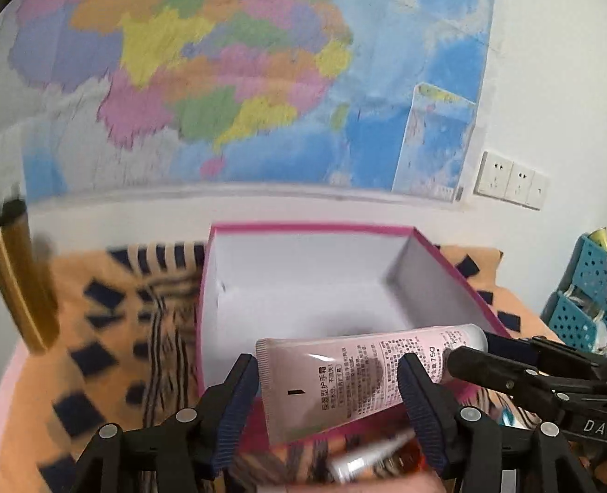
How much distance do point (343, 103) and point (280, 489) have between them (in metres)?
0.44

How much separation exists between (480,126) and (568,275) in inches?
27.96

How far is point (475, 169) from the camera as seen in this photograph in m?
0.44

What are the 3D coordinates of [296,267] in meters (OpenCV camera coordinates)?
(-0.010, 0.030, 0.405)

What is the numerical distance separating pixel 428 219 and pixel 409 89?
0.762 ft

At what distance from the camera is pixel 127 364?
0.892ft

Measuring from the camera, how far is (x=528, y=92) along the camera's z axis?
0.37 meters

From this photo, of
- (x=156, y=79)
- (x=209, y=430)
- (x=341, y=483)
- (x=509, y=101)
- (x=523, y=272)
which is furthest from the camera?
(x=523, y=272)

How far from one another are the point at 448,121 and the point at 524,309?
1.293ft

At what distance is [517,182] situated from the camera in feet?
1.50

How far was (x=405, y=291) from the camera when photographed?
42.8cm

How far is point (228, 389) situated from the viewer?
8.5 centimetres

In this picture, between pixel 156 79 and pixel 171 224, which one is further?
pixel 171 224

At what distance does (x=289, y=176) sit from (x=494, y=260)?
0.46 metres

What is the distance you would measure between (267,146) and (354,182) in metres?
0.14

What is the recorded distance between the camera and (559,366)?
0.403 ft

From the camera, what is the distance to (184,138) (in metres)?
0.35

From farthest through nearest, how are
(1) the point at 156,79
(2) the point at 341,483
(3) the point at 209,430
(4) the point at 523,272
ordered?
(4) the point at 523,272
(1) the point at 156,79
(2) the point at 341,483
(3) the point at 209,430

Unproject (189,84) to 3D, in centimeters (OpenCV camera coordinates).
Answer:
(-15.4, -21.9, 31.3)

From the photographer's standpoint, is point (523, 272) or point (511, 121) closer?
point (511, 121)

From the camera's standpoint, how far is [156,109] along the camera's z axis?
1.047ft

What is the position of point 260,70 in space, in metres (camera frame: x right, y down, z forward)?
(-0.061, -0.234, 0.324)

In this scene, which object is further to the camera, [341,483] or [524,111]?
[524,111]
